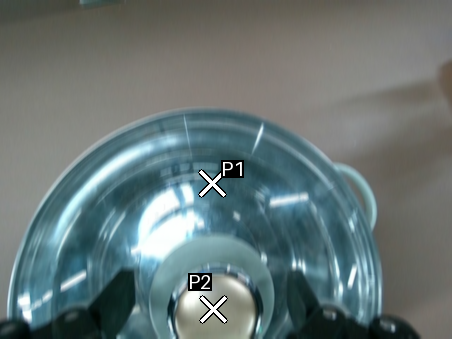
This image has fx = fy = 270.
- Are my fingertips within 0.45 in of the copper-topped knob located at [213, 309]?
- No
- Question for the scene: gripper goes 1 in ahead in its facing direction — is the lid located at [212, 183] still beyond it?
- Yes
